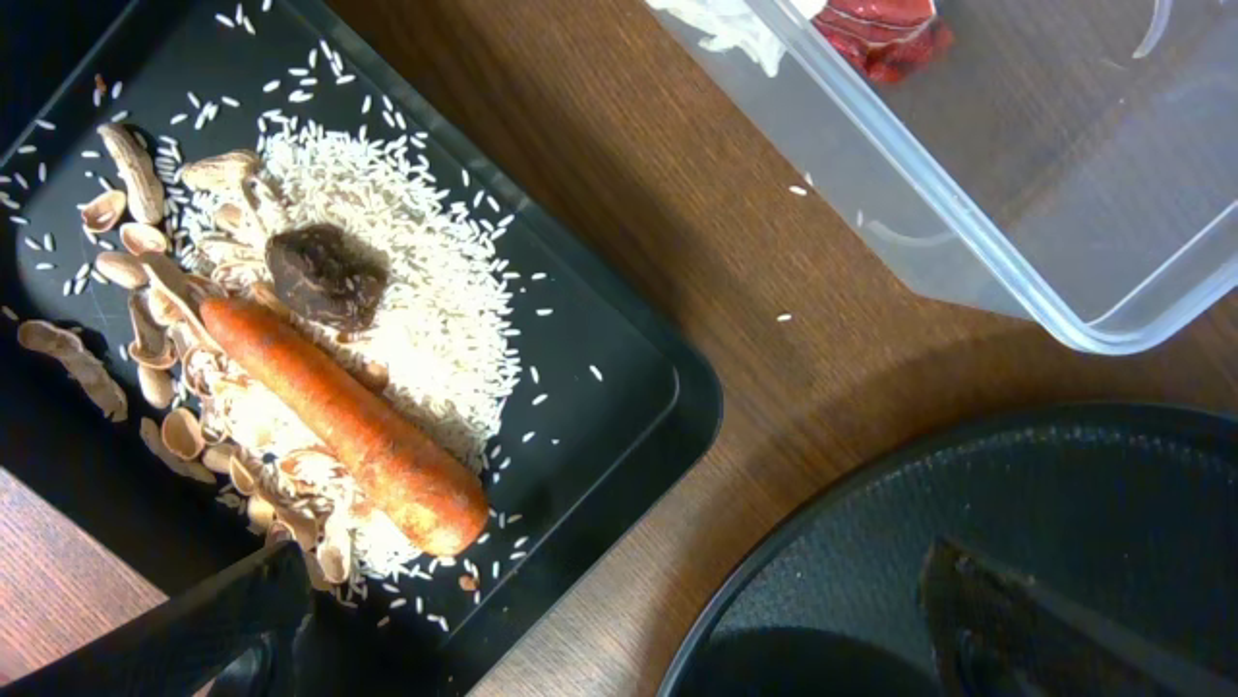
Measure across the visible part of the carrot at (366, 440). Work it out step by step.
Physical span ≈ 13.1 cm
Edge pixels: (208, 301), (477, 537)
Span in pixels = √((477 - 208)² + (537 - 301)²) = 358 px
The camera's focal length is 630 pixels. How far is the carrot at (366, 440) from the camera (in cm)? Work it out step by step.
Distance from the camera = focal length · physical span / span in pixels = 630 · 13.1 / 358 = 23.1 cm
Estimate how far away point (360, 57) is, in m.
0.229
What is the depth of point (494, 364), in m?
0.246
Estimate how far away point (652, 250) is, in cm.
24.6
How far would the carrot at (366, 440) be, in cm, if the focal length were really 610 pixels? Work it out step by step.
Distance from the camera = focal length · physical span / span in pixels = 610 · 13.1 / 358 = 22.3 cm
